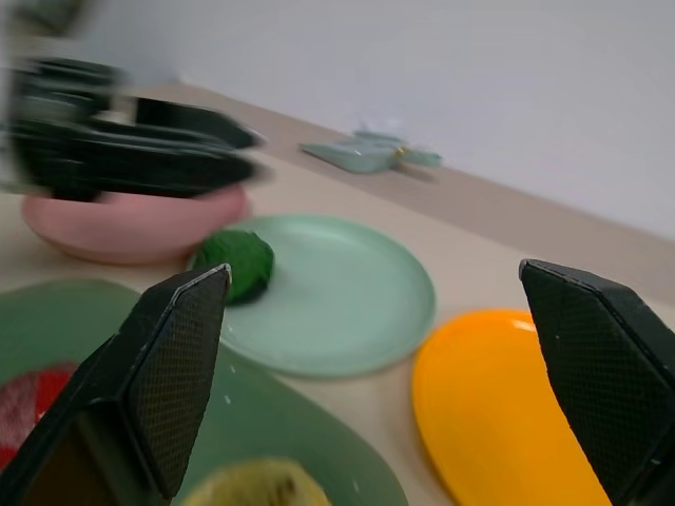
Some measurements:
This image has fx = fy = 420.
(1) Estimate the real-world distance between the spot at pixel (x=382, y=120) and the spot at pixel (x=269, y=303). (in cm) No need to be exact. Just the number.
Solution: 45
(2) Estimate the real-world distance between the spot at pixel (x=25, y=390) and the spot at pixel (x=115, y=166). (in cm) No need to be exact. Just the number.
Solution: 10
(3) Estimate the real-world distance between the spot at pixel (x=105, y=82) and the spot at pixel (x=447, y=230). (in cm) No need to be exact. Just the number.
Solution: 36
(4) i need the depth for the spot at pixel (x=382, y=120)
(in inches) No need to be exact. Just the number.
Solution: 26
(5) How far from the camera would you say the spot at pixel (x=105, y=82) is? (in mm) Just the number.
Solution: 188
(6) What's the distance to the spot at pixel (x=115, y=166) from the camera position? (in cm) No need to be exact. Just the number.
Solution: 16
